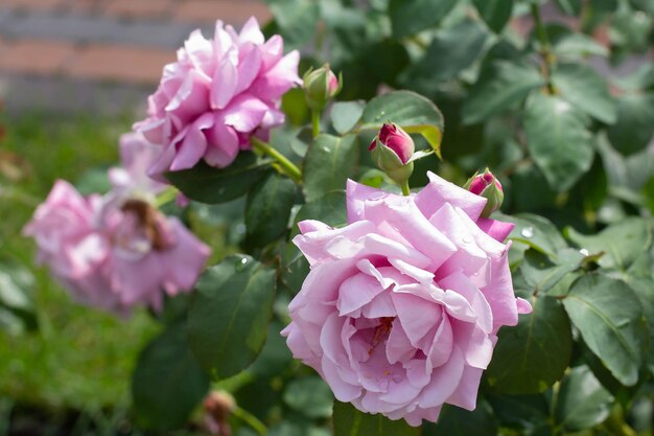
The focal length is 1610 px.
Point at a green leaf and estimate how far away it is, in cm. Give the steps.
Pixel: (231, 315)
Endpoints: (214, 375), (247, 256)
Apparent size = √((247 − 214)² + (375 − 256)²) = 123 px
Physical size ≈ 6.1 cm
Distance = focal length × physical size / apparent size = 1610 × 6.1 / 123 = 79.8 cm
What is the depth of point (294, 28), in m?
1.018
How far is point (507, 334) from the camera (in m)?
0.772
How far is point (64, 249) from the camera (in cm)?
111.6
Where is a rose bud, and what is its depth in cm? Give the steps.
Pixel: (393, 152)
Endpoints: (384, 123), (402, 182)
Apparent size = √((402 − 384)² + (182 − 123)²) = 62 px
Physical size ≈ 2.7 cm
Distance = focal length × physical size / apparent size = 1610 × 2.7 / 62 = 70.1 cm
